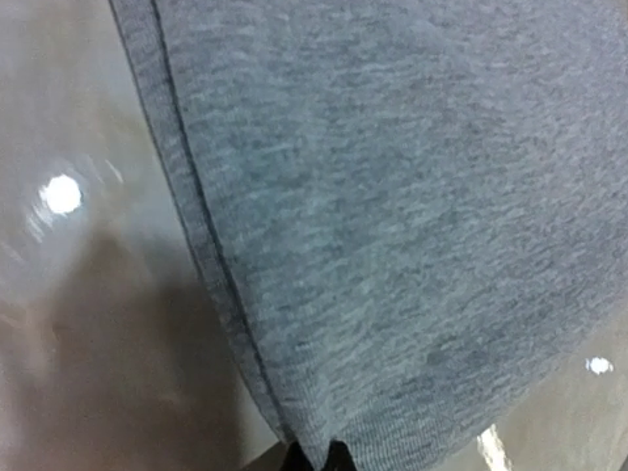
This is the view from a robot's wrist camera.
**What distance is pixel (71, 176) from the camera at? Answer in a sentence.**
Seen from the camera, pixel (71, 176) lies at a depth of 7.9 centimetres.

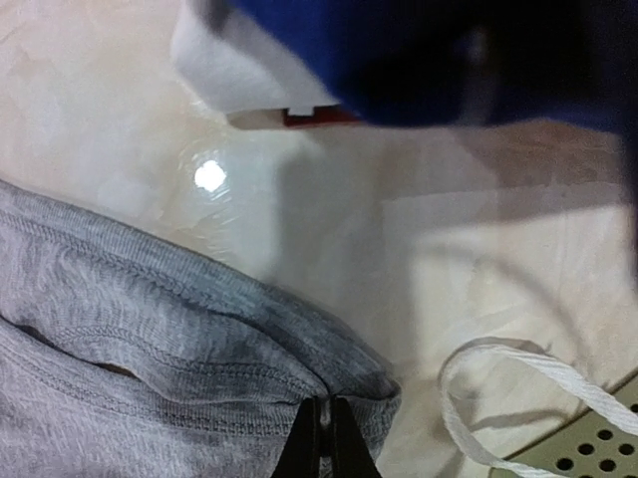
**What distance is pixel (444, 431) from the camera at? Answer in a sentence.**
Seen from the camera, pixel (444, 431) lies at a depth of 11.4 centimetres.

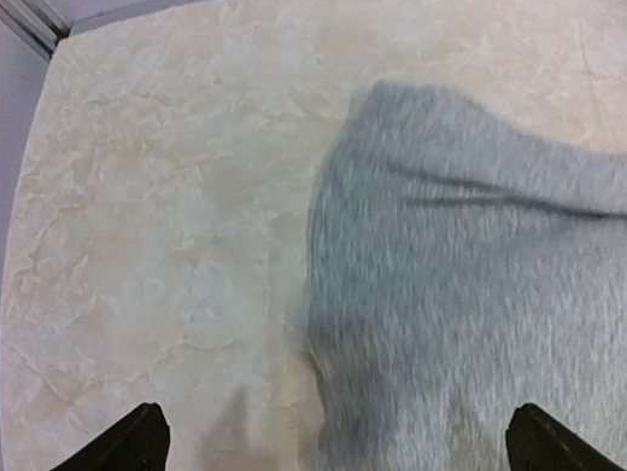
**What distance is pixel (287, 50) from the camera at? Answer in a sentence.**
Seen from the camera, pixel (287, 50) lies at a depth of 25.0 centimetres.

